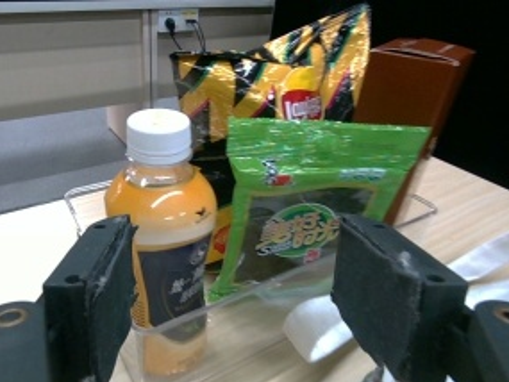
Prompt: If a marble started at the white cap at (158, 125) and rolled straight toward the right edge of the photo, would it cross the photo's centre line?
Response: Yes

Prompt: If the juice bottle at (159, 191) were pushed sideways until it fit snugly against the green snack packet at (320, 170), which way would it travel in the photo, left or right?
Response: Right

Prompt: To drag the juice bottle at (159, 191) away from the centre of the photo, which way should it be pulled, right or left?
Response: Left

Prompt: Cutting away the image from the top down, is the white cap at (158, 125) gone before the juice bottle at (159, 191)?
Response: Yes

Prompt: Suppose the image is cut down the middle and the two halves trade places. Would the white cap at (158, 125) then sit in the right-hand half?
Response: Yes

